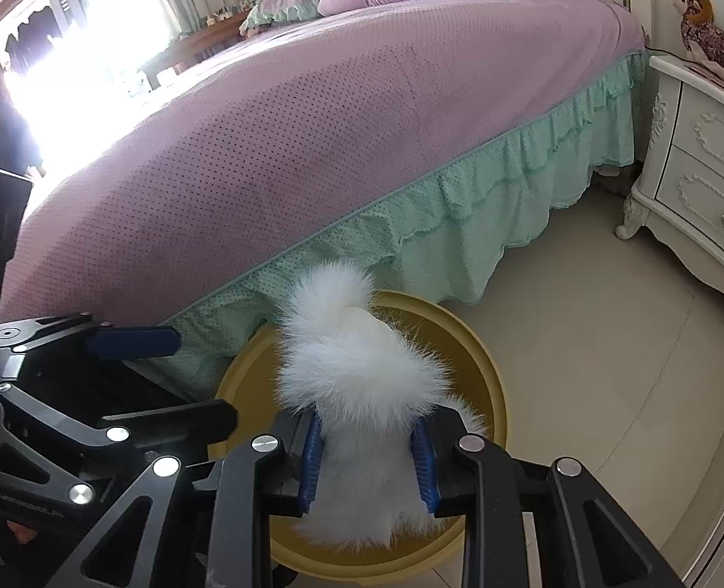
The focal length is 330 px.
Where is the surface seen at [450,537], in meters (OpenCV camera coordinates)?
(0.067, 0.185, 0.193)

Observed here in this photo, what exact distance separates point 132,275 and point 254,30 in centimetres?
157.2

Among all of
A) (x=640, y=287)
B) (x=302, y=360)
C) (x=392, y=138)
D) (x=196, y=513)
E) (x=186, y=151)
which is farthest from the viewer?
(x=640, y=287)

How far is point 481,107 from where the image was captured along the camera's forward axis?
11.82 inches

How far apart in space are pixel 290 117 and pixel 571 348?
0.578m

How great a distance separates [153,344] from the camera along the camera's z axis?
0.163m

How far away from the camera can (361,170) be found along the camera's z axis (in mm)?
281

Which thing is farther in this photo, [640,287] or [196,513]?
[640,287]

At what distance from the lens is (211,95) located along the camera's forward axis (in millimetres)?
215

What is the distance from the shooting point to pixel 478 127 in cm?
31.6

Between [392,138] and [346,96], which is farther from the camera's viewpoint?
[392,138]

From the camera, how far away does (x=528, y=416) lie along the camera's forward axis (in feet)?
1.527

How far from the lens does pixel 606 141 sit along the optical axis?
471 mm

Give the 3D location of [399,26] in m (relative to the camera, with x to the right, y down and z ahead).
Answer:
(0.036, -0.264, 0.244)

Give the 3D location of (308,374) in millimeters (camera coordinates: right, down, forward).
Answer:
(-16, 24, 97)

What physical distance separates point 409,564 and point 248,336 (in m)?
0.271

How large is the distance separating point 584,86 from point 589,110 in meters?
0.058

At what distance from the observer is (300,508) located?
2.51 inches

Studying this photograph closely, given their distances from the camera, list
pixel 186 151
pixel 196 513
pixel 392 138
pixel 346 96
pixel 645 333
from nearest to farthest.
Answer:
pixel 196 513 → pixel 186 151 → pixel 346 96 → pixel 392 138 → pixel 645 333

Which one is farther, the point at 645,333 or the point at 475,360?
the point at 645,333

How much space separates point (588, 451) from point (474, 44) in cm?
59.5

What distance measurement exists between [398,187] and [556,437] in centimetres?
45.4

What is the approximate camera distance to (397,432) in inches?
3.62
